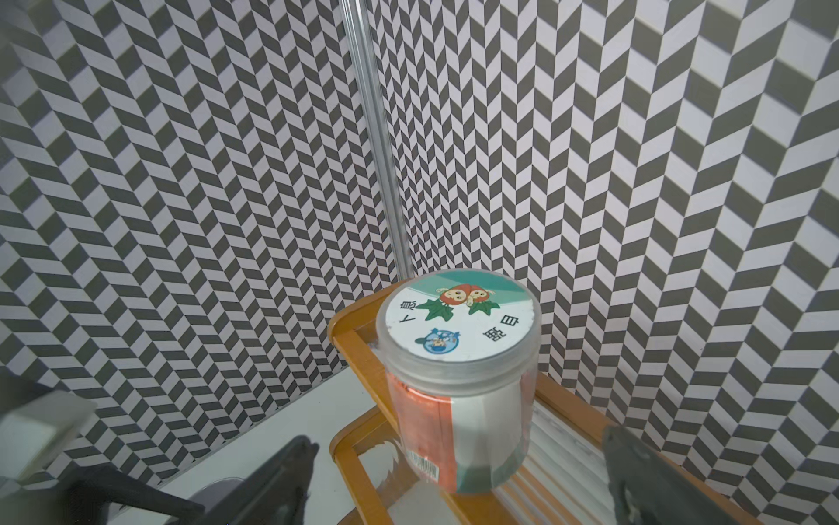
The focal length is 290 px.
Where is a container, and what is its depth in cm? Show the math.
Location: (459, 330)
Opposite edges: (388, 381), (535, 381)
Apparent span = 535 − 388 = 147 px
Real span ≈ 7.0 cm
Depth = focal length × real span ÷ apparent span = 290 × 7.0 ÷ 147 = 13.8 cm
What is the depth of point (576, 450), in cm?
17.4
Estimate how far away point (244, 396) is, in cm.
59.6
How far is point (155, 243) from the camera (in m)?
0.435
